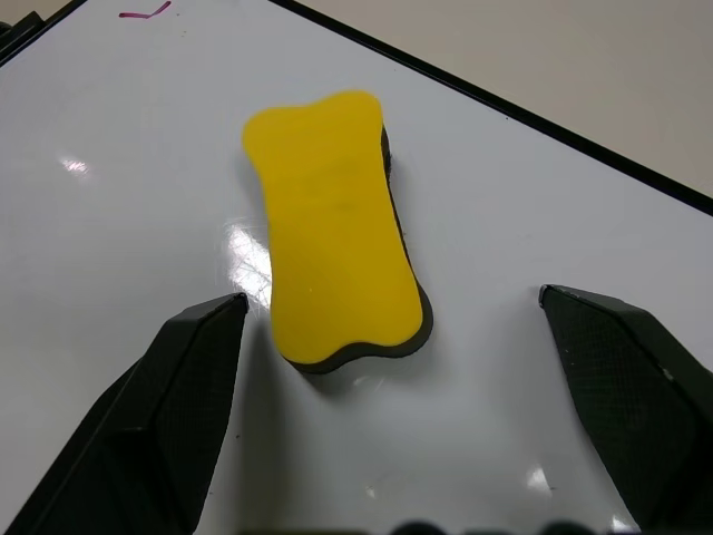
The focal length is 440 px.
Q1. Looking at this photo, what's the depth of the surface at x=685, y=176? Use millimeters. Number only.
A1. 113

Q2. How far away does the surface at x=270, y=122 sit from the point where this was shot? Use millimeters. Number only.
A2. 115

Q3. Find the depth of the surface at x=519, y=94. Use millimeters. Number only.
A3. 131

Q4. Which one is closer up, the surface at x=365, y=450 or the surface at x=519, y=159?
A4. surface at x=365, y=450

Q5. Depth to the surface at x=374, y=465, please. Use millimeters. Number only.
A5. 94

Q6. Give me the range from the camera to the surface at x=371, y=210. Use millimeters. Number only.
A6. 101

